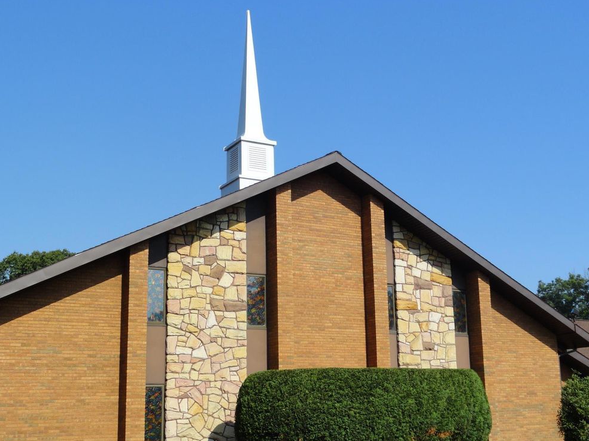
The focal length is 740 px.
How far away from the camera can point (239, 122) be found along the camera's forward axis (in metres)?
35.3

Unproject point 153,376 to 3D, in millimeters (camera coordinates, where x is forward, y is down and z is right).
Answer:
(16805, 3571, -3214)

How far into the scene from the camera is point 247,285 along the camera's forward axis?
60.8ft

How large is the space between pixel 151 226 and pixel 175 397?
398 centimetres

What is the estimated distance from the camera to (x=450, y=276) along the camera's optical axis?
2111cm

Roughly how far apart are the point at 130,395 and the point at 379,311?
6872 millimetres

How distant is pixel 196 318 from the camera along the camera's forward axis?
1757 cm

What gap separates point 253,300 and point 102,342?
12.8ft

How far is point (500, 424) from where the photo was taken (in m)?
20.3

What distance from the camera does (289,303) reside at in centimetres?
1848

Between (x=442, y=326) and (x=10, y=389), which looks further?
(x=442, y=326)

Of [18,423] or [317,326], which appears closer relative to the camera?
[18,423]

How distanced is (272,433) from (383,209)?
7378 millimetres

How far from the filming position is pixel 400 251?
20.5m

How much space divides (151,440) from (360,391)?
4823mm

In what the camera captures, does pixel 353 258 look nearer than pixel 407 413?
No

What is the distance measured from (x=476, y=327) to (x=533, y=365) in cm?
235

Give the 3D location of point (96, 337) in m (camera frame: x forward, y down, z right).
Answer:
(16.50, 2.61, -4.41)

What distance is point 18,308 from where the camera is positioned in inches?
622

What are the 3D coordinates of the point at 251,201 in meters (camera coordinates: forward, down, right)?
(19.14, -0.49, -1.12)

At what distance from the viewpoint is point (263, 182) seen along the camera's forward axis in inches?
732
